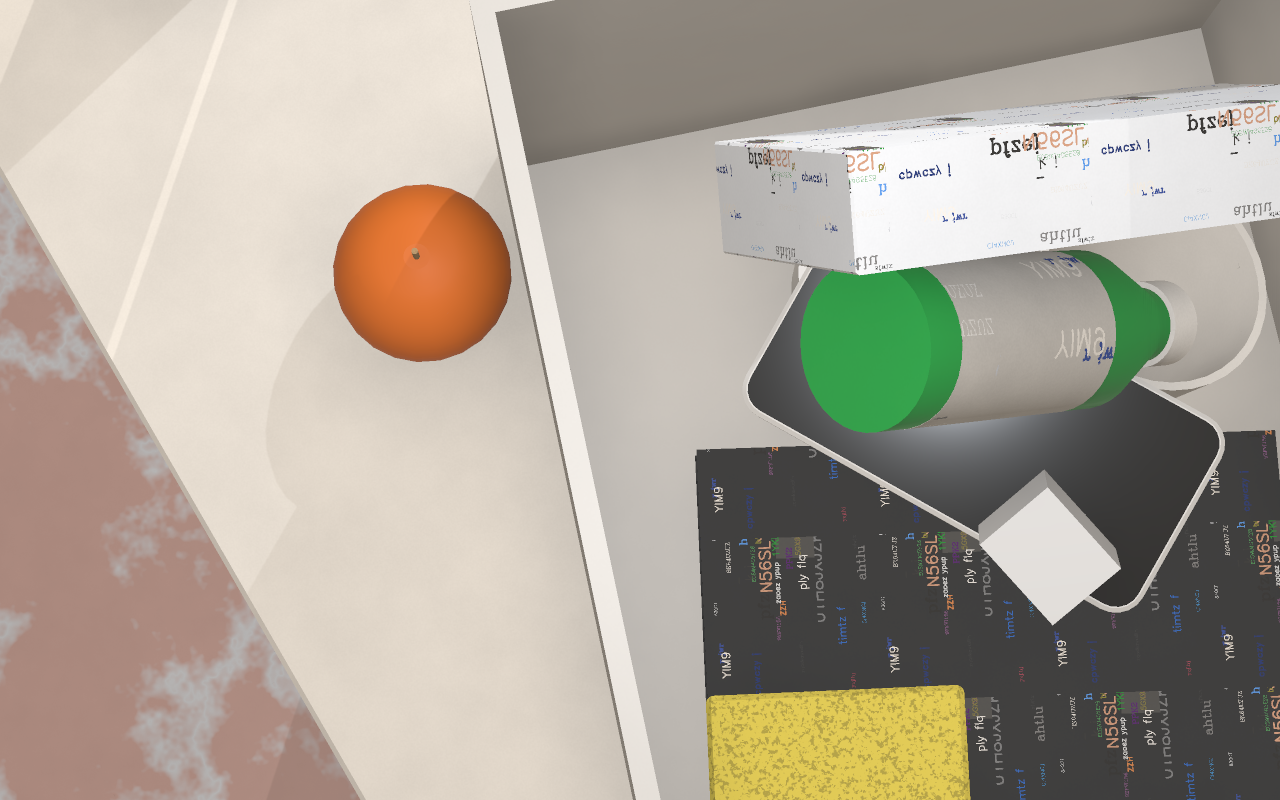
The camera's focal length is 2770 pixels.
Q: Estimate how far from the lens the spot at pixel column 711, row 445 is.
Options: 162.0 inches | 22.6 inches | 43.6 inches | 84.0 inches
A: 43.6 inches
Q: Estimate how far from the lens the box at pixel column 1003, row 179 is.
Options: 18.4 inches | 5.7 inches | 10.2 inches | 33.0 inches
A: 33.0 inches
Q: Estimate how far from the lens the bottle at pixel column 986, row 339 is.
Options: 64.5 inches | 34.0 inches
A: 34.0 inches
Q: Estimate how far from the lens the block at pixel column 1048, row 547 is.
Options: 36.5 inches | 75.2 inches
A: 36.5 inches
